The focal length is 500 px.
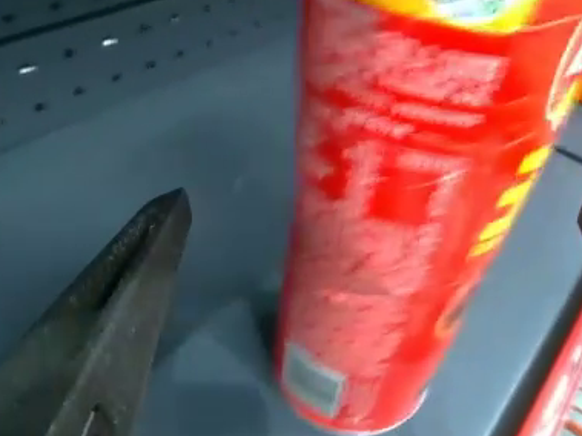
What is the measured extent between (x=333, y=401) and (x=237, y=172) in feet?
0.507

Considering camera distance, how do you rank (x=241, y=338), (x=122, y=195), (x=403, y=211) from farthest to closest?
(x=122, y=195) → (x=241, y=338) → (x=403, y=211)

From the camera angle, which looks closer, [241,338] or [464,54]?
[464,54]

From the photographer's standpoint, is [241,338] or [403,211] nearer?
[403,211]

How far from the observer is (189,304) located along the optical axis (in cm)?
22.8

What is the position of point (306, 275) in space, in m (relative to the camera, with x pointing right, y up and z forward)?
(0.005, -0.017, 0.150)

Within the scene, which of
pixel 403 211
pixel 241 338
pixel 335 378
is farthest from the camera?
pixel 241 338

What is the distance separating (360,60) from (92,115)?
10.26 inches

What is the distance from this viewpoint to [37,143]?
0.302 meters

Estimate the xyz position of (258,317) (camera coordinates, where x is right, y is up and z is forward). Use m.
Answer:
(-0.013, -0.044, 0.226)

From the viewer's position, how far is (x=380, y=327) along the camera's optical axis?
0.146 metres

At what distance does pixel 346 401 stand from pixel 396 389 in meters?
0.018

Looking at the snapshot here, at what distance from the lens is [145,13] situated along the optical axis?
0.322m

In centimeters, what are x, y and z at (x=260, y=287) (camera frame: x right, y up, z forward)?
(-1.3, -3.2, 23.7)

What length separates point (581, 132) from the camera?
35.1 centimetres

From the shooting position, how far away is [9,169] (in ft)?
0.927

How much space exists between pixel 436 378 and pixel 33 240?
19.5cm

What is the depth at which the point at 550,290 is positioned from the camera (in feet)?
0.814

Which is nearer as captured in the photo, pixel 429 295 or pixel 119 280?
pixel 119 280

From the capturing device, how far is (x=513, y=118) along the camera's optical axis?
102 mm

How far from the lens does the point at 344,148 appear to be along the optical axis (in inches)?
4.59

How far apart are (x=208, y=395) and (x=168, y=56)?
23.4 centimetres

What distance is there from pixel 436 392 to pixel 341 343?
7.7 centimetres
